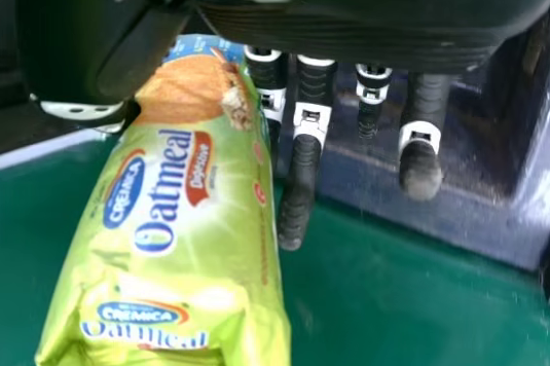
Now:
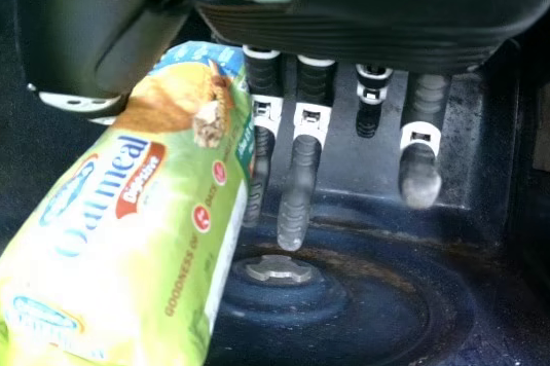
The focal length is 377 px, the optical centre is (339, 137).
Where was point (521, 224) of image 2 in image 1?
[508, 106]
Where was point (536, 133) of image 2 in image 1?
[526, 48]
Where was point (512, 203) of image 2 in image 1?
[508, 92]
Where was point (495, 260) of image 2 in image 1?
[487, 126]
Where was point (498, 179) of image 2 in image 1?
[502, 75]
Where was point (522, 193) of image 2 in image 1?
[513, 86]
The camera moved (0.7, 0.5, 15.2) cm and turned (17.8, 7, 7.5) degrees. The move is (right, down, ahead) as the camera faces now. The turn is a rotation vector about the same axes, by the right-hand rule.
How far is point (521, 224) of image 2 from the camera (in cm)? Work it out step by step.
Match in image 1: (508, 106)
Lens distortion: too large to triangulate
Depth by eye ~ 24.4 cm
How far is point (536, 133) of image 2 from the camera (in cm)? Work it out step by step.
Match in image 1: (526, 48)
Lens distortion: too large to triangulate
Depth by eye ~ 23.4 cm
